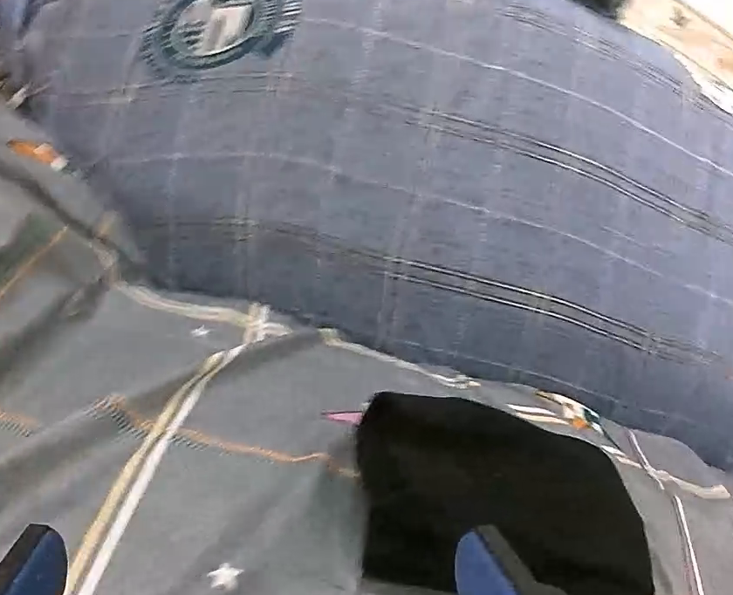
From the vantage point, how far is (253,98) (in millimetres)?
506

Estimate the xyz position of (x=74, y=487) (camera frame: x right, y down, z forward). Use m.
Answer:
(-0.166, 0.107, 0.262)

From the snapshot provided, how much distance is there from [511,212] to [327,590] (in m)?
0.408

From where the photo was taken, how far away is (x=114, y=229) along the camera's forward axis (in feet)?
1.608

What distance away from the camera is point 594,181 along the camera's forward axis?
0.541 m

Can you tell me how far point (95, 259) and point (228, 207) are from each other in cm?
14.0

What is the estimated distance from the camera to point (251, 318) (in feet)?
1.680

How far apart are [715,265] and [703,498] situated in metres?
0.271

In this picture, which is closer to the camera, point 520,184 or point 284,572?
point 284,572

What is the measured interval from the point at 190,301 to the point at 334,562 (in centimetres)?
32.0

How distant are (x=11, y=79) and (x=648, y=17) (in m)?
0.923

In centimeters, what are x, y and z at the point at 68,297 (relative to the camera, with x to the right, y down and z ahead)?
(-24.6, -0.7, 40.0)

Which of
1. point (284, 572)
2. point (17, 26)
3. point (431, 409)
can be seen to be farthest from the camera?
point (17, 26)

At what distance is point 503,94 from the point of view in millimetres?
526

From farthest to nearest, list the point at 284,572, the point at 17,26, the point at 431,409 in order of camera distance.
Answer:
the point at 17,26 > the point at 431,409 > the point at 284,572

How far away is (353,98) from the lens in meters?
0.514

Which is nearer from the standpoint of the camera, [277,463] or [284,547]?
[284,547]

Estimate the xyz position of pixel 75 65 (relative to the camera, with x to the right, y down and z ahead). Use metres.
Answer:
(-0.296, -0.266, 0.485)

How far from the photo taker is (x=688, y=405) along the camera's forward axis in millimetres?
577

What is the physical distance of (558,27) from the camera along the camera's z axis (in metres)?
0.530

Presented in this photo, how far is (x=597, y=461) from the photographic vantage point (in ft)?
1.231

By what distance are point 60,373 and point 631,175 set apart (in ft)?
1.949
